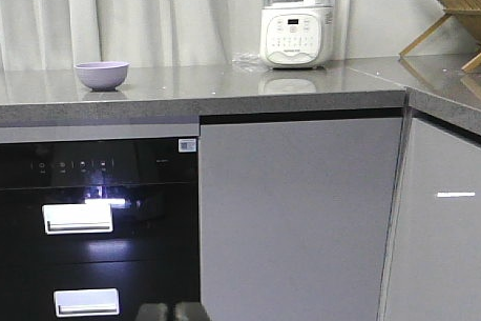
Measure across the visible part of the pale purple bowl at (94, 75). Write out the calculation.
Actual span ~ 11.7 cm
Edge pixels: (77, 75), (126, 75)
Span in the image = 126 - 77 = 49 px
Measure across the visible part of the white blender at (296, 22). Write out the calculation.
Actual span ~ 19.0 cm
Edge pixels: (262, 22), (332, 22)
Span in the image = 332 - 262 = 70 px
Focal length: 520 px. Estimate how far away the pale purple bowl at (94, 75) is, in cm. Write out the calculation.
Depth = focal length * actual span / span in the image = 520 * 11.7 / 49 = 124.2 cm
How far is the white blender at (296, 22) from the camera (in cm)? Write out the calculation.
Depth = focal length * actual span / span in the image = 520 * 19.0 / 70 = 141.1 cm
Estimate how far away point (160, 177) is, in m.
1.228
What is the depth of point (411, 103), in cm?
112.8
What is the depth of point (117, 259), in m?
1.310
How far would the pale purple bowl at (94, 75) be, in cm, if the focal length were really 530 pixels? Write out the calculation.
Depth = focal length * actual span / span in the image = 530 * 11.7 / 49 = 126.6 cm
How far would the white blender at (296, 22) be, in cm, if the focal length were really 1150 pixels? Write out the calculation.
Depth = focal length * actual span / span in the image = 1150 * 19.0 / 70 = 312.1 cm
